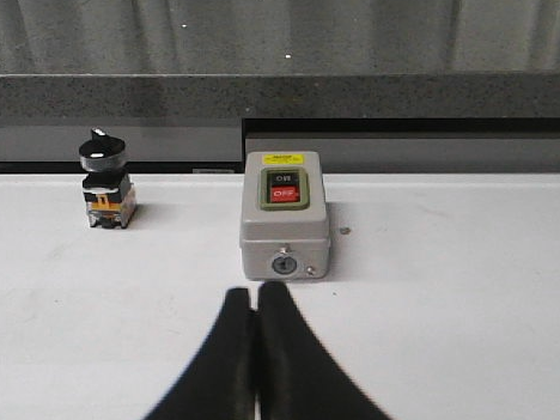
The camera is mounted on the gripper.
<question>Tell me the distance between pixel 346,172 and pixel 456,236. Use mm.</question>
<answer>around 125 mm</answer>
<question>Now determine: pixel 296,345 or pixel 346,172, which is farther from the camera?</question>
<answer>pixel 346,172</answer>
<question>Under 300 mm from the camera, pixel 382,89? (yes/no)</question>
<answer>no</answer>
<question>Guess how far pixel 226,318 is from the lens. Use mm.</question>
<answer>around 98 mm</answer>
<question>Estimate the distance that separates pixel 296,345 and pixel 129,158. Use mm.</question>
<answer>around 471 mm</answer>
